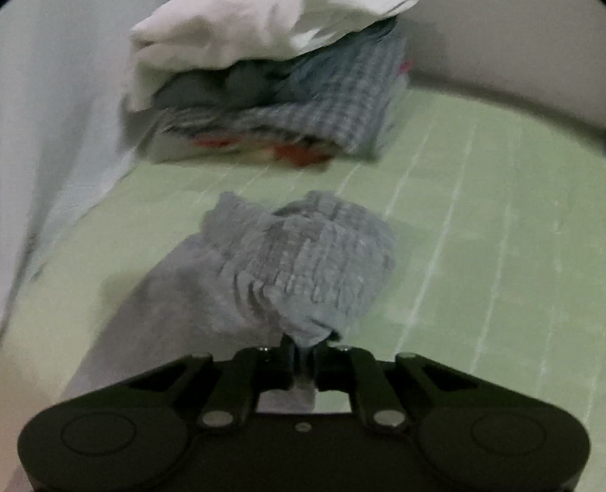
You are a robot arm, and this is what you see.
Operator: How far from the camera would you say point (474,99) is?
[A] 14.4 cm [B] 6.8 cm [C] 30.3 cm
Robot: [C] 30.3 cm
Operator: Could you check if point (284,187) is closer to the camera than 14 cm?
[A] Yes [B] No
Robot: [B] No
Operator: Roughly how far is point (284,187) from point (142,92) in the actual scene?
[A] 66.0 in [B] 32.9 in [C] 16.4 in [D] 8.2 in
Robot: [D] 8.2 in
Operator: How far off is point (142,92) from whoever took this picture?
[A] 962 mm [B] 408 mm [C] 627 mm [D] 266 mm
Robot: [D] 266 mm
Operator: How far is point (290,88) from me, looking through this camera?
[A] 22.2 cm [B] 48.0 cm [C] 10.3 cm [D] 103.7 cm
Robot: [A] 22.2 cm
